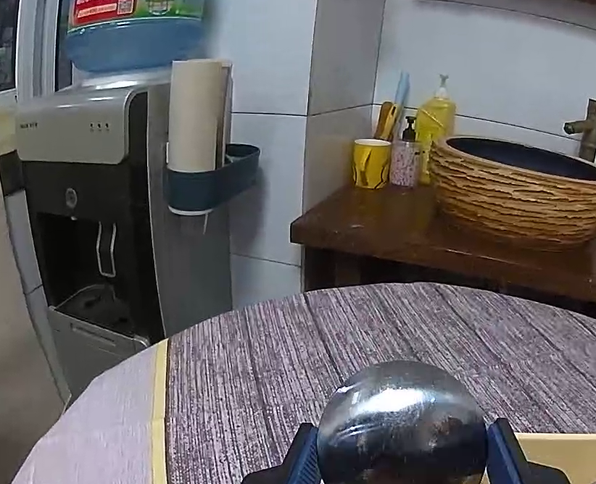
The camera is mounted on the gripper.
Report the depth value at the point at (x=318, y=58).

30.5 inches

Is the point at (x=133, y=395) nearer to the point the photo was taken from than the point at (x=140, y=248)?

yes

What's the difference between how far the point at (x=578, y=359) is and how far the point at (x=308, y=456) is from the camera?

11.9 inches

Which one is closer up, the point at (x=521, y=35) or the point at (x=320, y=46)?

the point at (x=320, y=46)

